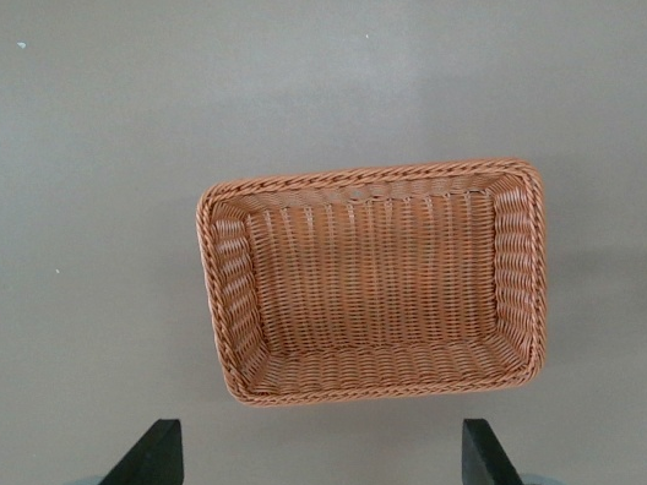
Q: distance between the surface at x=79, y=344 and the brown basket located at x=375, y=176? [inches]
approximately 16.0 inches

